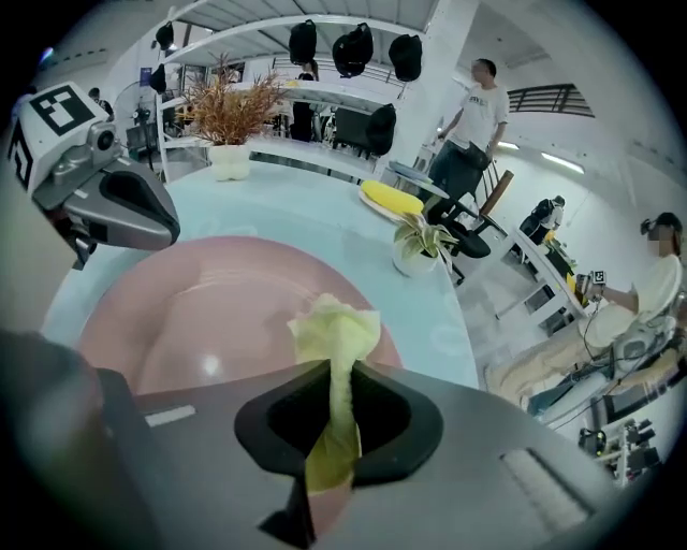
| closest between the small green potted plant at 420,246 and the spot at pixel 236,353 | spot at pixel 236,353 |
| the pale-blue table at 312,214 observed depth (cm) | 26.8 |
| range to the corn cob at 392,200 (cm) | 33.6 |
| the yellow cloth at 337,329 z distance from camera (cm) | 10.7 |
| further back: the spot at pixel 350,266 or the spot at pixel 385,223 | spot at pixel 385,223 |
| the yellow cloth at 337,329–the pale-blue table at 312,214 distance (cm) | 22.2 |
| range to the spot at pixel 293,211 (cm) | 26.1 |
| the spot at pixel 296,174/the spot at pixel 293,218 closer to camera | spot at pixel 293,218 |
